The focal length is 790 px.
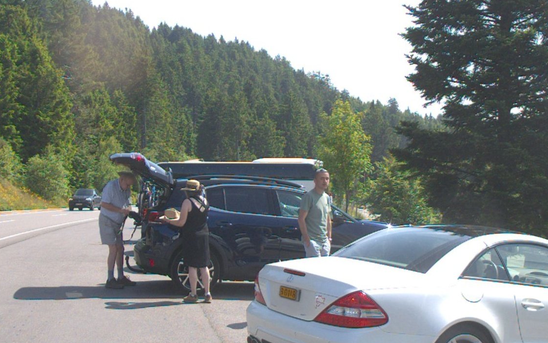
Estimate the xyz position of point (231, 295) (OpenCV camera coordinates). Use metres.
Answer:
(-0.63, 1.73, 11.48)

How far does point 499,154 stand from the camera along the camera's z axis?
19.3m

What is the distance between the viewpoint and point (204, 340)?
7819 mm

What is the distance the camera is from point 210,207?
10.5m

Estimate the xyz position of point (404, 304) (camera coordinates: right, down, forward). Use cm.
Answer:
(90, 88, 547)

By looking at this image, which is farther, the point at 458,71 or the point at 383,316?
the point at 458,71

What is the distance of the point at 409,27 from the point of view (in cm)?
2207

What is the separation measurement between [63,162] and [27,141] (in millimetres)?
6857

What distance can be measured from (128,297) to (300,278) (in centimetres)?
539

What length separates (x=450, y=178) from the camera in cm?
2100

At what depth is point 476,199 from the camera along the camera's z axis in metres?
19.7

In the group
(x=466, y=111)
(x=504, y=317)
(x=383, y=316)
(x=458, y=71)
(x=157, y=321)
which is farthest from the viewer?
(x=458, y=71)

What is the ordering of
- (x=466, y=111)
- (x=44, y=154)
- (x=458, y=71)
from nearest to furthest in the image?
1. (x=466, y=111)
2. (x=458, y=71)
3. (x=44, y=154)

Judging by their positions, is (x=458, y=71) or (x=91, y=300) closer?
(x=91, y=300)

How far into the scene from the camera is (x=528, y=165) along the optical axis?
737 inches

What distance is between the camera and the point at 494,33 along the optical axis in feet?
75.2

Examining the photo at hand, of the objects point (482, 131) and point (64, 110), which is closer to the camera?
point (482, 131)

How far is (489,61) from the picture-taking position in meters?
20.5

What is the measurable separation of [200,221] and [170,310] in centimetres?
132

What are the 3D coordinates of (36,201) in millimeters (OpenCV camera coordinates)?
(-20163, 2420, 65843)

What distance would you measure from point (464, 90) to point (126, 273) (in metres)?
11.4

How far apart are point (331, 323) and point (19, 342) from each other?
3.72 m

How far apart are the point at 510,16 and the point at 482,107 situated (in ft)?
8.71
